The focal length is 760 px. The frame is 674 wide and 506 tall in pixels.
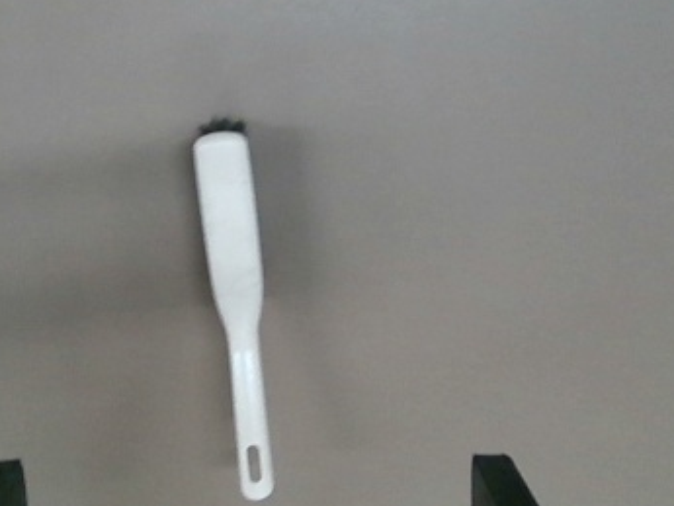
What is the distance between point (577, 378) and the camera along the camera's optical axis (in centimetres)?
66.6

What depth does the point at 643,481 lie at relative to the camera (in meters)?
0.702

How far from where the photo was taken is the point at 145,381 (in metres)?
0.637

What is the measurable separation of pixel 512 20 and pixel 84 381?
452 mm

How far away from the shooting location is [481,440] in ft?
2.222

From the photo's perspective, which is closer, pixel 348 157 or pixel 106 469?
pixel 348 157

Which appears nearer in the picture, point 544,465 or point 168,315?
point 168,315

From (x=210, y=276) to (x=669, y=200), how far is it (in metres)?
0.378

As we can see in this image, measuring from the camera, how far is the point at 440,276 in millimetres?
629

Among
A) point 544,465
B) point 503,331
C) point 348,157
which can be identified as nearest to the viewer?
point 348,157

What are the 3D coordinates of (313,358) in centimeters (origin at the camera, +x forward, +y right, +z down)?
(64.2, -2.0, 8.7)

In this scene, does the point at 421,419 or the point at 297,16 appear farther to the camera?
the point at 421,419

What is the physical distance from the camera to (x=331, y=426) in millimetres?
663

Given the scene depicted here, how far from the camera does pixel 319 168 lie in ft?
1.949

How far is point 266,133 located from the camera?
58.2cm

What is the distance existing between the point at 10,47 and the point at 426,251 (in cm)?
36.0

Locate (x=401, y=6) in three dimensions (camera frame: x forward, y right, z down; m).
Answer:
(0.561, 0.048, -0.186)

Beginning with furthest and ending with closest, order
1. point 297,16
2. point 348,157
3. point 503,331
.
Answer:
point 503,331 → point 348,157 → point 297,16

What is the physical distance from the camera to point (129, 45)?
1.817 ft

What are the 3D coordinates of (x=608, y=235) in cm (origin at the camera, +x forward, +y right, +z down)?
(62.9, 22.1, -1.5)

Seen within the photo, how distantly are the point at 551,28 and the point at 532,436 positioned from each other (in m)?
0.348

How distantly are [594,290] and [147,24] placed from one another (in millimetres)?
420

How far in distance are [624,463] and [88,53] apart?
57.2 cm
